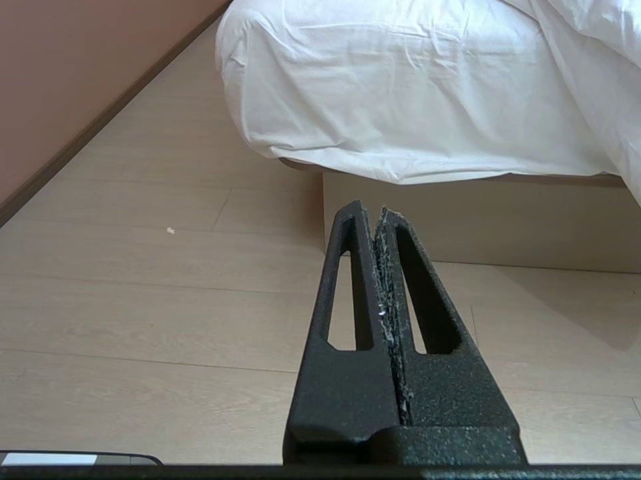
How far does the surface at 43,57 sit from the floor at 617,343 in metres?
It's about 1.633 m.
Tell me the distance from the viewpoint to the floor at 617,343. (in metres)
The depth is 0.837 m.
Give me the range from the camera to the surface at 380,35. (in metres)
Maybe 0.666 m.
I need the actual distance from the surface at 380,35 to the surface at 332,23, not the on-screen one. (in metres)
Roughly 0.080 m.
